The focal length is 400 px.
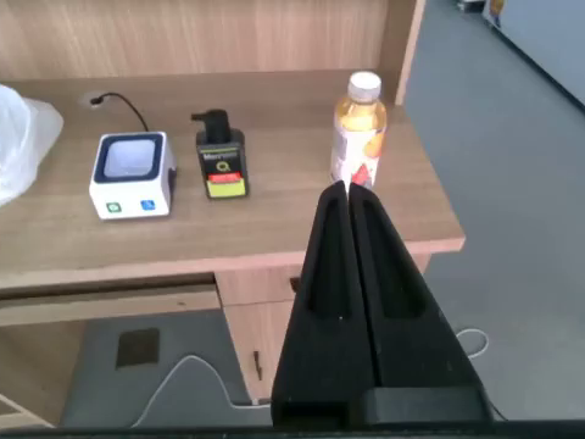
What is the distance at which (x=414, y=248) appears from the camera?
546 mm

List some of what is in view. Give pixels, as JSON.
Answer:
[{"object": "yellow bottle", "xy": [358, 134]}]

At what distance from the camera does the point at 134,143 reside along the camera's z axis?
1.838 ft

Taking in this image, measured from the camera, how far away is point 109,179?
0.504 m

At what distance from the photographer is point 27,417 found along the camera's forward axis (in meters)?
0.950

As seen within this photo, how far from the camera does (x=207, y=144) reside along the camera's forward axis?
514 mm

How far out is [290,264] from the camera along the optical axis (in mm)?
534
